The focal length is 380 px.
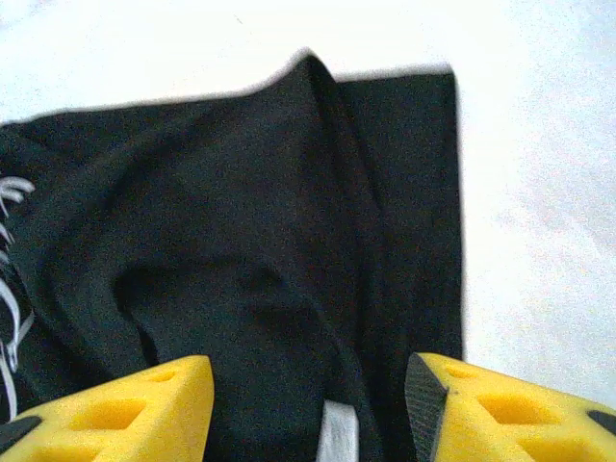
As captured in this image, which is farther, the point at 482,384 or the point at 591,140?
the point at 591,140

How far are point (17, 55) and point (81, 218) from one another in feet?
0.682

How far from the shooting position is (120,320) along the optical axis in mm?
170

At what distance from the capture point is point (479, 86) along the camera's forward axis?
0.160m

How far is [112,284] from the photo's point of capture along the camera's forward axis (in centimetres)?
17.3

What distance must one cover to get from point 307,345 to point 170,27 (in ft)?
0.692

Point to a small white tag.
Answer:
(337, 435)

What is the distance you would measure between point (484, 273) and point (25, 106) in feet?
1.095

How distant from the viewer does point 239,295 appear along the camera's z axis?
0.528 ft

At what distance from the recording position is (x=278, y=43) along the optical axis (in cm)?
20.3

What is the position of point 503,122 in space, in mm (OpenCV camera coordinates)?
(82, -45, 154)

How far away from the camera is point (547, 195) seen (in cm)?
14.5

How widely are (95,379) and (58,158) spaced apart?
0.510ft

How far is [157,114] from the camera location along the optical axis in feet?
0.744

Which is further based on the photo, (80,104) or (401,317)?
(80,104)

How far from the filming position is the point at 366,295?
157 millimetres

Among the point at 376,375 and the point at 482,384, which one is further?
the point at 376,375

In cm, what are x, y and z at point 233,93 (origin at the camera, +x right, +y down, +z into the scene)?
(-3.9, -7.7, 20.9)
